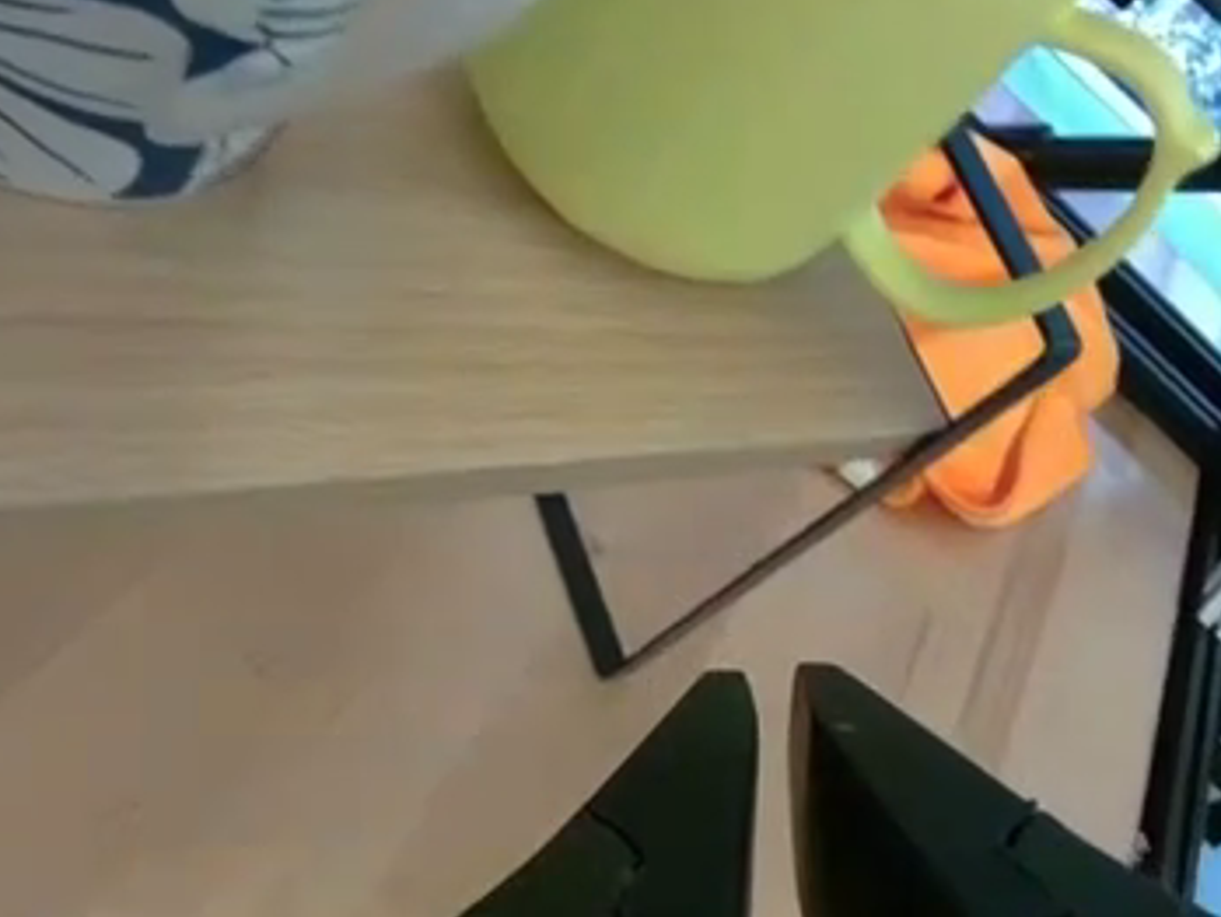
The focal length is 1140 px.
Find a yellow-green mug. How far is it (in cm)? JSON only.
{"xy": [774, 33], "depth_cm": 16.4}
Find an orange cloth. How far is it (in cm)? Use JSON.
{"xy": [1016, 467], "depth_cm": 45.9}
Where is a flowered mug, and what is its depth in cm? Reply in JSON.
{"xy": [75, 36], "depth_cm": 12.3}
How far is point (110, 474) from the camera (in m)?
0.140
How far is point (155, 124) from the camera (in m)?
0.137
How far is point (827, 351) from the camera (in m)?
0.226
